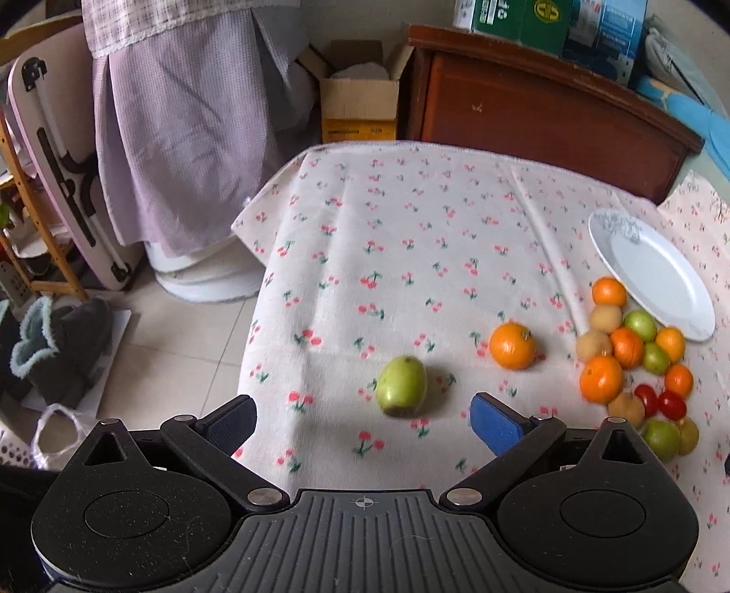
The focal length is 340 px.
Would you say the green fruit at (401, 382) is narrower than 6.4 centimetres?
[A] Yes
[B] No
[A] Yes

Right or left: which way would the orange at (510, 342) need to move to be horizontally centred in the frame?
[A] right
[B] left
[B] left

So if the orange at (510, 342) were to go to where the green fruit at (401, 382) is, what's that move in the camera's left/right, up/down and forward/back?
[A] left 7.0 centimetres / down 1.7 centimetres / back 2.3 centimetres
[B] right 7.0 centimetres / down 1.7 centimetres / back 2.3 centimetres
[A] left 7.0 centimetres / down 1.7 centimetres / back 2.3 centimetres

